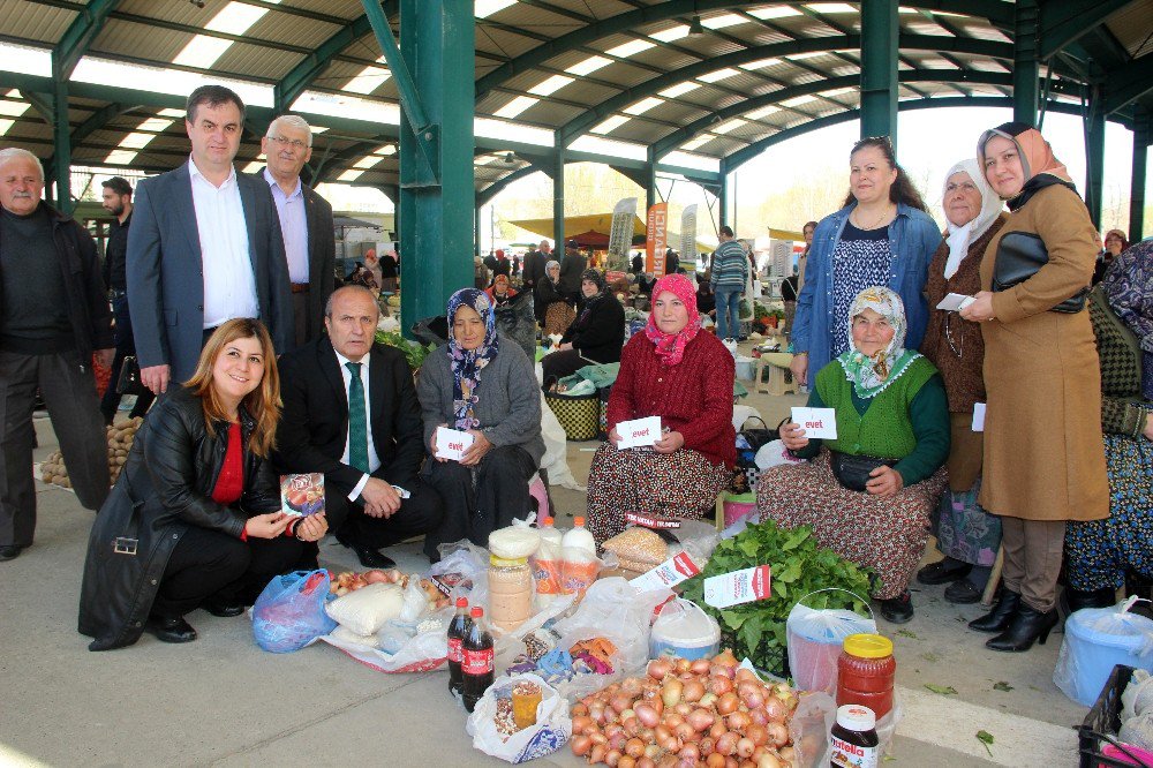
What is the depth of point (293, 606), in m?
3.07
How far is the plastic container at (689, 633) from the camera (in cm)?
274.8
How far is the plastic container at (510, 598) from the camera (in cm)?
302.9
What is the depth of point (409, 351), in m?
4.94
